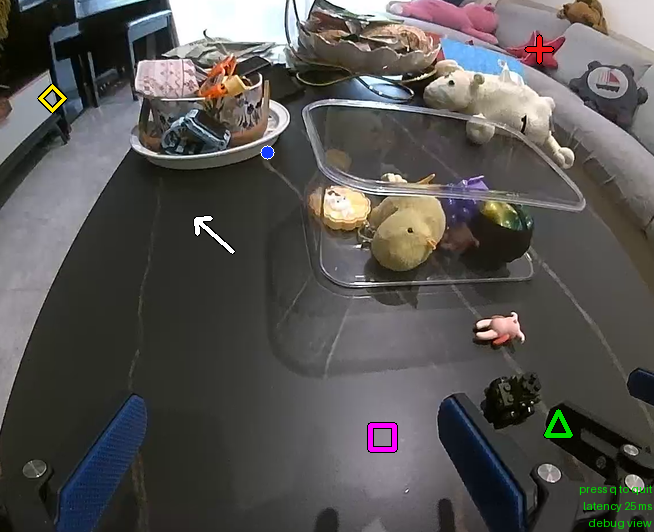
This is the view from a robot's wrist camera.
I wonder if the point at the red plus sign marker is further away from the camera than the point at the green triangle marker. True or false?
true
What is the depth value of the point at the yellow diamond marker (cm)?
111.2 cm
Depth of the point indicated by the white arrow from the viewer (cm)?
31.5 cm
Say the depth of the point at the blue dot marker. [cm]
41.4 cm
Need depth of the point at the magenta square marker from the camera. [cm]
19.4 cm
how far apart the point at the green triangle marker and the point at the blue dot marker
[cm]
39.9 cm
